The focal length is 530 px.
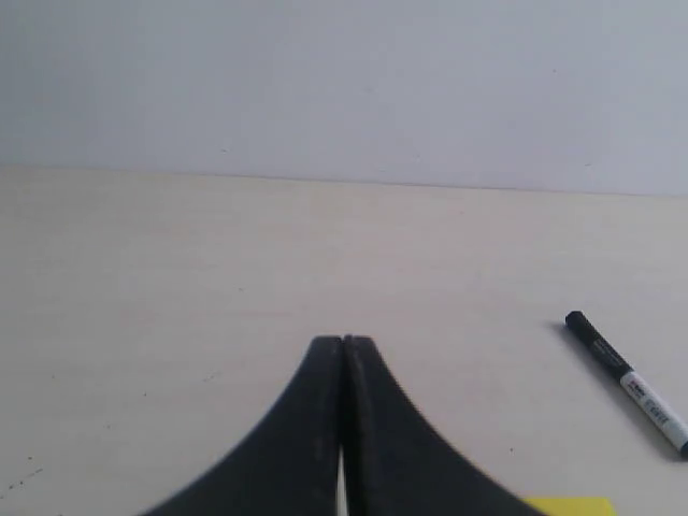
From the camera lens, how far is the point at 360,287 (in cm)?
49.1

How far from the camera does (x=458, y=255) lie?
22.06 inches

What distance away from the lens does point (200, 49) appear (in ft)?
1.948

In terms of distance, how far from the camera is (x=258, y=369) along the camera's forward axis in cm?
38.7

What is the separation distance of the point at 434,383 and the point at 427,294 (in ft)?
0.373

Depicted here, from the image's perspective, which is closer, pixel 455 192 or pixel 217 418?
pixel 217 418

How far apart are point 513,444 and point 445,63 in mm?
436

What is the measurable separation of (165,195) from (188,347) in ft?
0.886

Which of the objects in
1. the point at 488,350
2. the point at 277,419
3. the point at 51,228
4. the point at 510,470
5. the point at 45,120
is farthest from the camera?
the point at 45,120

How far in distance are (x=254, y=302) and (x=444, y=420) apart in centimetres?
18.6

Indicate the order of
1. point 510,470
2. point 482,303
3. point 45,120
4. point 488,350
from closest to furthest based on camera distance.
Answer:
point 510,470, point 488,350, point 482,303, point 45,120

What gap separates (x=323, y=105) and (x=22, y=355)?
411mm

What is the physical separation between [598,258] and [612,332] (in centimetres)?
13.8

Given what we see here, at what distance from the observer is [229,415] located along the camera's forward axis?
13.69 inches

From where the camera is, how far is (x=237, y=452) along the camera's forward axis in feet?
0.238

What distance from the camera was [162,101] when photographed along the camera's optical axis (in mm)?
624

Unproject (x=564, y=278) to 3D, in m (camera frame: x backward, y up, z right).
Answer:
(-0.540, -0.045, 0.226)

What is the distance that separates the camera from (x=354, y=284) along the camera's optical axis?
1.621ft

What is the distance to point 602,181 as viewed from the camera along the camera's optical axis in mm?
740

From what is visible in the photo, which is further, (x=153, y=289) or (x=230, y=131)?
(x=230, y=131)

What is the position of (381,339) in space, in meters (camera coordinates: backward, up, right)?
(-0.429, -0.085, 0.032)

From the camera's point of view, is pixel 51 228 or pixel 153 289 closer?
pixel 153 289

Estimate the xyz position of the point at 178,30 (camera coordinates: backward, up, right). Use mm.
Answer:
(-580, 221, -177)
